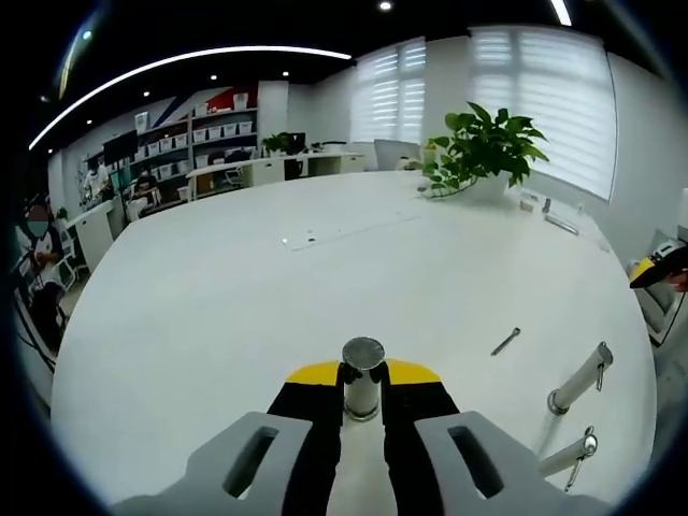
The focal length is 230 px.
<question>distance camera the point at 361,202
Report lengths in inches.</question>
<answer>22.2 inches.</answer>
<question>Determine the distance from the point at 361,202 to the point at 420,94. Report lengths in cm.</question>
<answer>284.5 centimetres.</answer>
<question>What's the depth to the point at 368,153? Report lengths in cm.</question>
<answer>336.0 centimetres.</answer>
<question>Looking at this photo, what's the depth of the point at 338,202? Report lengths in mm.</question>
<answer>557 millimetres.</answer>
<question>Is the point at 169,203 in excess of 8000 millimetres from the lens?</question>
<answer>No.</answer>
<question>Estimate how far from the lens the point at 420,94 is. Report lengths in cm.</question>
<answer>232.8 centimetres.</answer>
